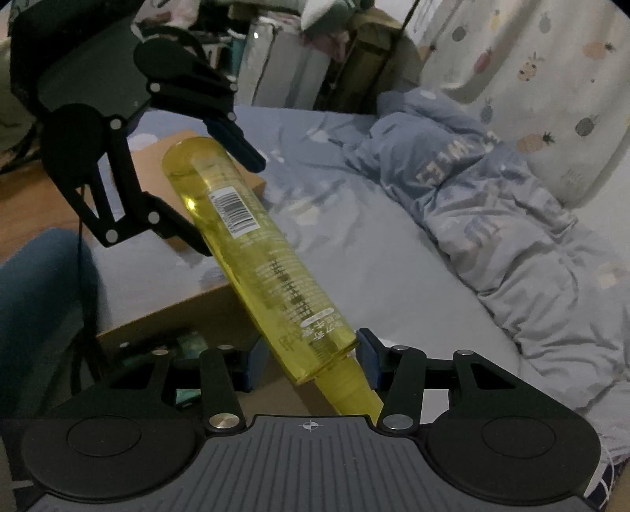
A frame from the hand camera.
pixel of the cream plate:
Can't see any cream plate.
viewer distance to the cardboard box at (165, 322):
0.392 m.
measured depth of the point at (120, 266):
0.492 m.
